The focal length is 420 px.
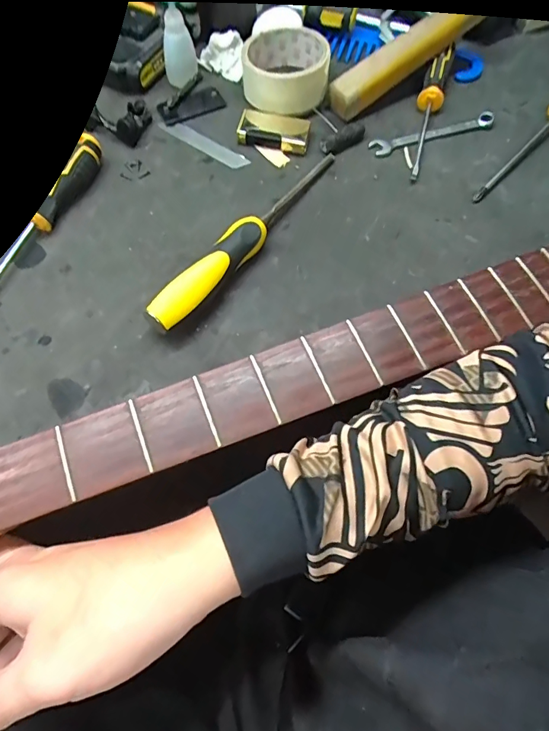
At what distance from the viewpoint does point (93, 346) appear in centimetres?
33.9

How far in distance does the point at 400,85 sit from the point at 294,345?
1.013ft

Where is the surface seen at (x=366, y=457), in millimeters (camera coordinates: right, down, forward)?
(51, 51, 235)

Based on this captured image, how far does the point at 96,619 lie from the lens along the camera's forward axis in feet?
0.634

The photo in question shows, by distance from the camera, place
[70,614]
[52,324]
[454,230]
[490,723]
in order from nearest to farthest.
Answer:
1. [490,723]
2. [70,614]
3. [52,324]
4. [454,230]

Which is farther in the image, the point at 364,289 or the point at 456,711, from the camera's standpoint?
the point at 364,289

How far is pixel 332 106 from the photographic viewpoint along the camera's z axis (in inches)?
17.65

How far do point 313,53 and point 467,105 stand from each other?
20.6cm

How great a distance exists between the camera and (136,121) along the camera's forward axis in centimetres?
41.2

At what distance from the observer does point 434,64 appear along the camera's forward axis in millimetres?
450

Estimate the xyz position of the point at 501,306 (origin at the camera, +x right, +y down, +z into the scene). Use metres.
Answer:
(0.169, -0.044, 0.315)

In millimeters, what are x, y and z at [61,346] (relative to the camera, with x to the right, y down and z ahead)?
(-170, -15, 339)

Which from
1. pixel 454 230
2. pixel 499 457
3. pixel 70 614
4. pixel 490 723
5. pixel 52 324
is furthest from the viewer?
pixel 454 230

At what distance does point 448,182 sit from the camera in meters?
0.410

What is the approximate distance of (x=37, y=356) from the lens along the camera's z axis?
0.335m

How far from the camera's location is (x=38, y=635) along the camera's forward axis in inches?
7.59

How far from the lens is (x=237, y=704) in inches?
15.72

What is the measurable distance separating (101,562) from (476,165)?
46.6cm

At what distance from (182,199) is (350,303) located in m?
0.185

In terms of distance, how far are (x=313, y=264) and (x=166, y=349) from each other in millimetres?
148

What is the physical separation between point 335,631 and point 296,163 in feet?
1.405

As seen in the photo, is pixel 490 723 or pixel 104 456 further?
pixel 104 456

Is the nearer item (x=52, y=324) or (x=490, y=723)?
(x=490, y=723)
